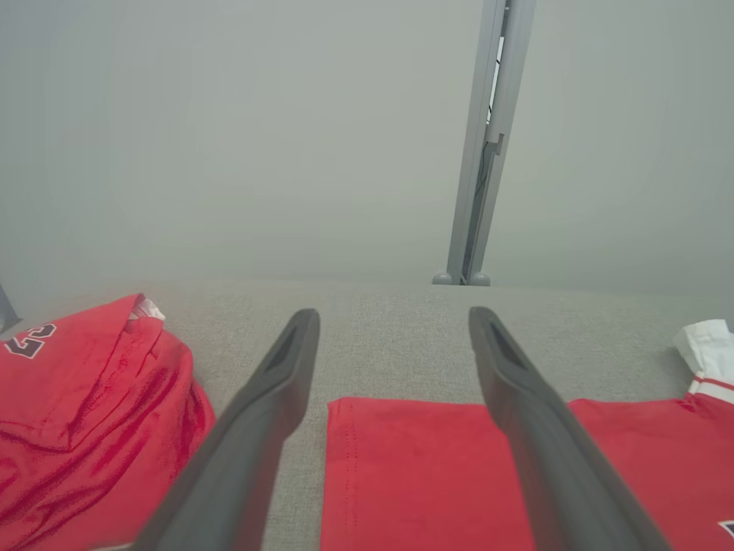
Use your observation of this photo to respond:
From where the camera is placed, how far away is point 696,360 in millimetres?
270

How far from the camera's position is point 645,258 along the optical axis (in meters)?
0.700

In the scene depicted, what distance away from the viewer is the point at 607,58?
0.549 meters

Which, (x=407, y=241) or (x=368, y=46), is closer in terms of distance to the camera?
(x=368, y=46)

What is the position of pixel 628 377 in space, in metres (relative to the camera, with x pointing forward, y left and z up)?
(0.291, -0.211, -0.083)

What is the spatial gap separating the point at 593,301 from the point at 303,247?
1.619 feet

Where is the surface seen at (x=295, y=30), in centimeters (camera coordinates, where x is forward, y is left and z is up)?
(55.2, 10.4, 35.7)

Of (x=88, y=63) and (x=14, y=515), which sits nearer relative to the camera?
(x=14, y=515)

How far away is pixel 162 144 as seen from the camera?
64.0cm

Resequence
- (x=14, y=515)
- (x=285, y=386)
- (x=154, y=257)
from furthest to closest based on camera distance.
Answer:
(x=154, y=257) → (x=14, y=515) → (x=285, y=386)

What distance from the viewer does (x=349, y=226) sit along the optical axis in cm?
70.0

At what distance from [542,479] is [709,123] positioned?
0.805m

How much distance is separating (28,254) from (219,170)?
16.72 inches

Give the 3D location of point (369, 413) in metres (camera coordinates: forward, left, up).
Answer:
(0.243, -0.002, -0.088)

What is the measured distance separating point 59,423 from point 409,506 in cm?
19.6

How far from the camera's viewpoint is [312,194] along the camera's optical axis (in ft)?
2.208

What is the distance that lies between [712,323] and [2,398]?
18.83 inches

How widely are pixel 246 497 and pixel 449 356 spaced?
27.1 centimetres

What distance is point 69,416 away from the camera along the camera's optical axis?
0.223 m

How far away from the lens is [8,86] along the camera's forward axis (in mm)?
601

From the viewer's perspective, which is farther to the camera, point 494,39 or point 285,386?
point 494,39

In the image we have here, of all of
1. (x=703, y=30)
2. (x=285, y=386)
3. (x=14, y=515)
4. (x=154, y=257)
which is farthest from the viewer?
(x=154, y=257)

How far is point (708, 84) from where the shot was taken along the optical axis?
1.799 ft
